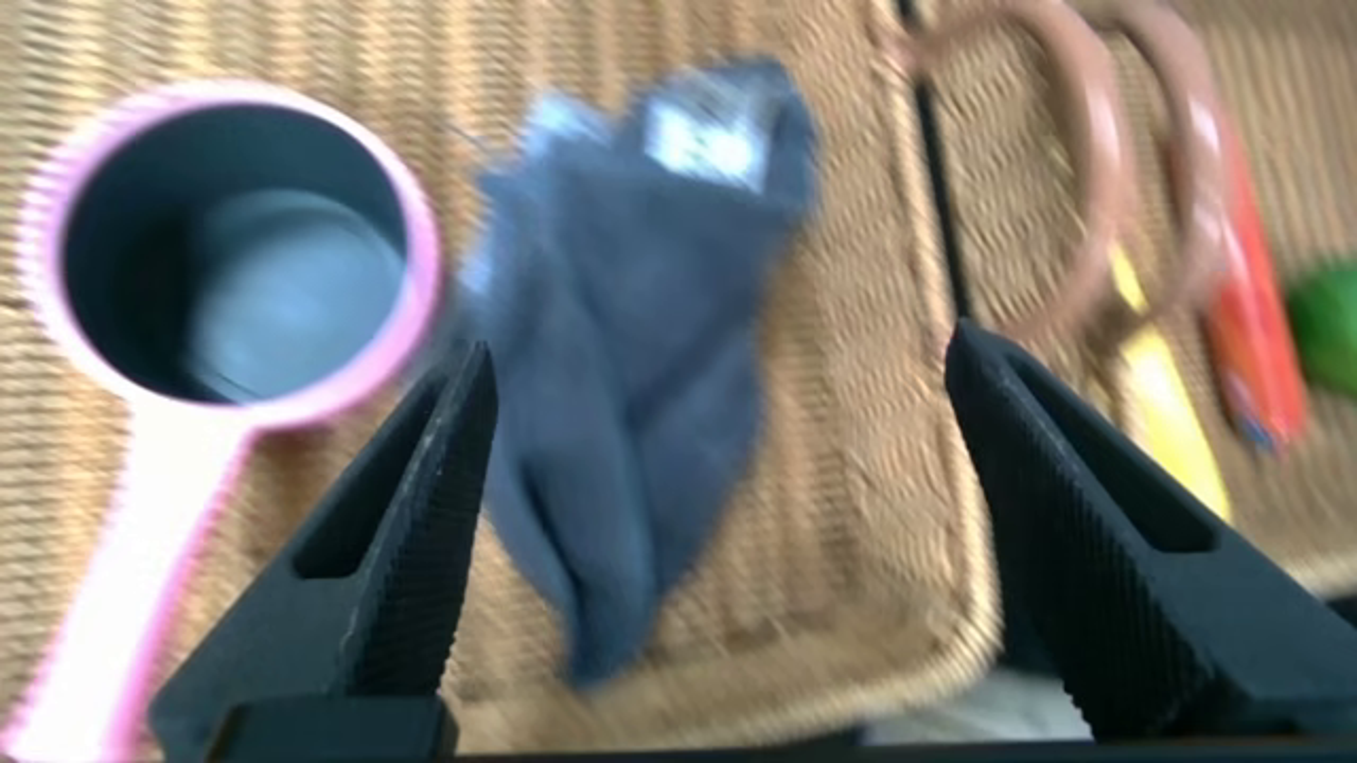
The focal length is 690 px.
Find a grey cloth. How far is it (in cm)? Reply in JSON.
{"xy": [635, 363], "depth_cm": 18.1}
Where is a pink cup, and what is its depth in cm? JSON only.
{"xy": [234, 242], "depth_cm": 21.9}
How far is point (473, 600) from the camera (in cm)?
22.4
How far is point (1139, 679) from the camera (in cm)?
7.5
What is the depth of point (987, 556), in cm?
21.0
